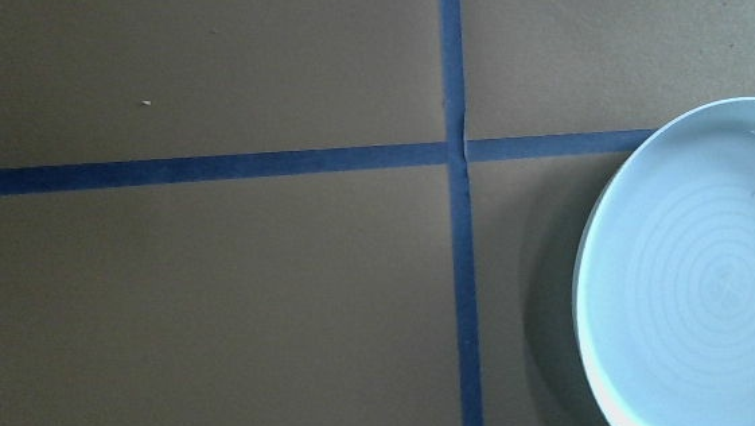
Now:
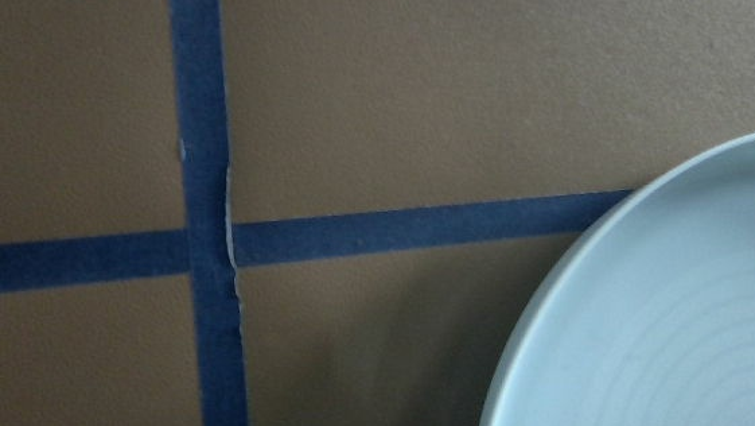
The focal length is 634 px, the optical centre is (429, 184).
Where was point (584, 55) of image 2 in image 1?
[622, 65]
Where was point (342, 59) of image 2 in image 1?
[500, 69]
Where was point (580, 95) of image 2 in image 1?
[621, 86]
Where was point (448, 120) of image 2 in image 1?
[553, 99]
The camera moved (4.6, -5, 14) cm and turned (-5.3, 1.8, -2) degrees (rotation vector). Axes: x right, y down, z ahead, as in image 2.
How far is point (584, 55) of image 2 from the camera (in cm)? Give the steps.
Same point in image 1: (622, 65)
Lens distortion: small
Corrected for the turn = (622, 65) rotated by (5.3, -1.8, 2) degrees = (609, 11)
Shift in y = 11 - 55 = -44 px
Pixels from centre = 11 - 184 = -173 px
Depth = (focal length · move down - pixels from centre · move ahead) / shift = (634 · (-5) - (-173) · 14) / (-44) = (-3170 - (-2422)) / (-44) = -748 / (-44) = 17.0 cm
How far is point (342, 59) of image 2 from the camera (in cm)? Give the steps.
Same point in image 1: (500, 69)
Lens distortion: small
Corrected for the turn = (500, 69) rotated by (5.3, -1.8, 2) degrees = (486, 10)
Shift in x = 486 - 342 = 144 px
Pixels from centre = 486 - 429 = 57 px
Depth = (focal length · move right - pixels from centre · move ahead) / shift = (634 · 4.6 - 57 · 14) / 144 = (2916.4 - 798) / 144 = 2118.4 / 144 = 14.7 cm
